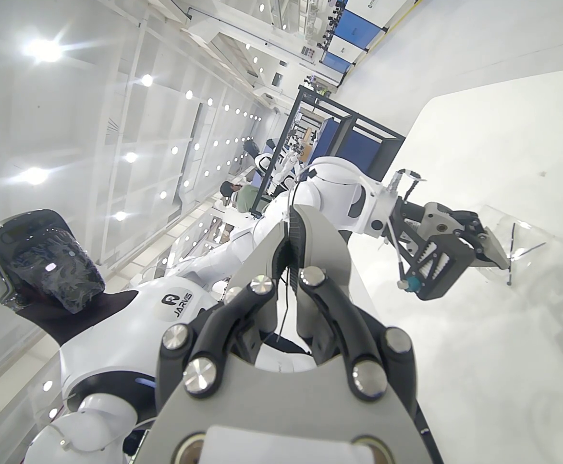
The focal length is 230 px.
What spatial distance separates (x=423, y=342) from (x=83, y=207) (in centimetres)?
498.7

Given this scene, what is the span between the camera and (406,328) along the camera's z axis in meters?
0.48

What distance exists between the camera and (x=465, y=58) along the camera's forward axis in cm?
164.1

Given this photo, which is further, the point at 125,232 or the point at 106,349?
the point at 125,232

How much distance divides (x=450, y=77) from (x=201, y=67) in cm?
543.2

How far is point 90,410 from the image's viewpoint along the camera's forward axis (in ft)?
1.10

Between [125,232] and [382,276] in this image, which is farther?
[125,232]

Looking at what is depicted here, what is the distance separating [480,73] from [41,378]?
641.6 cm

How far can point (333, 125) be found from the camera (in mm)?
1711

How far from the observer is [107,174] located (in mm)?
3941

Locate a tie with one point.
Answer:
[286, 301]

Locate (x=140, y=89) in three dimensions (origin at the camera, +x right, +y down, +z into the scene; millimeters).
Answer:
(-2532, -2551, 3835)

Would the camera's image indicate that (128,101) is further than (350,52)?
No

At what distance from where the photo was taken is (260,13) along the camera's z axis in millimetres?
5200

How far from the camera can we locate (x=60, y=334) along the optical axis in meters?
0.42

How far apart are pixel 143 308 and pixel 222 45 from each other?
697.7cm

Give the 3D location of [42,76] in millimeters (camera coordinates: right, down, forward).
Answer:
(-2938, -1904, 2378)

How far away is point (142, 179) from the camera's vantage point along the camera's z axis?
191.01 inches
